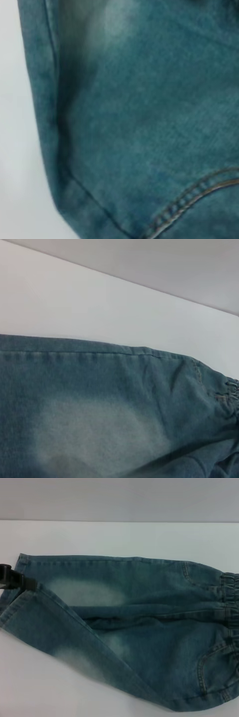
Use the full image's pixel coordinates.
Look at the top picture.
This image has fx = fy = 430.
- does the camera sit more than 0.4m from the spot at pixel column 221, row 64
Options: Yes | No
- No
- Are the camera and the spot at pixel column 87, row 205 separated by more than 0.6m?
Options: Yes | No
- No
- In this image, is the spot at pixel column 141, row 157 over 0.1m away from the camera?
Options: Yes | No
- Yes
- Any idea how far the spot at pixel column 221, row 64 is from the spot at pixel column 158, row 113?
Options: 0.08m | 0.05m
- 0.05m
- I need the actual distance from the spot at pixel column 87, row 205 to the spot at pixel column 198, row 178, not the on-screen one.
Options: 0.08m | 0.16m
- 0.08m
